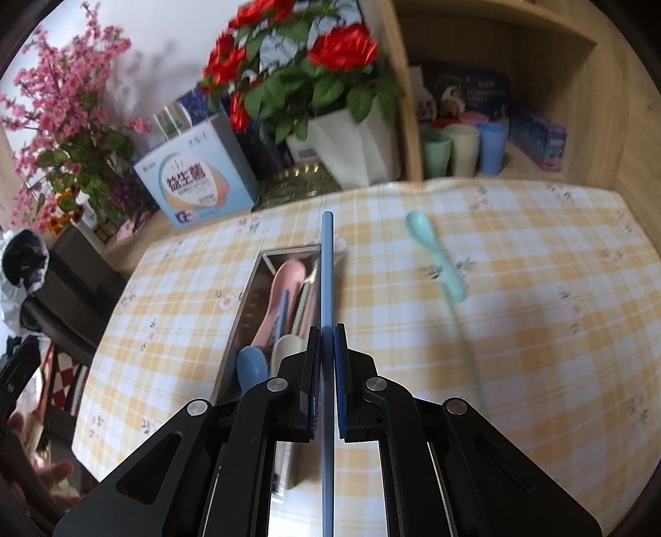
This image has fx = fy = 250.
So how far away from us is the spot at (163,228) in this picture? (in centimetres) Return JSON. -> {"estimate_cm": 69.7}
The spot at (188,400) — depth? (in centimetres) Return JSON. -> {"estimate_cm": 26.4}
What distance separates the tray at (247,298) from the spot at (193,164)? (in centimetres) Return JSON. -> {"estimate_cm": 39.3}
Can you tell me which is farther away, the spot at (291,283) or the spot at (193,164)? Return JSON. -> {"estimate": "spot at (193,164)"}
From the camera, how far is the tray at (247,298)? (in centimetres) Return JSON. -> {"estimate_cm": 29.8}
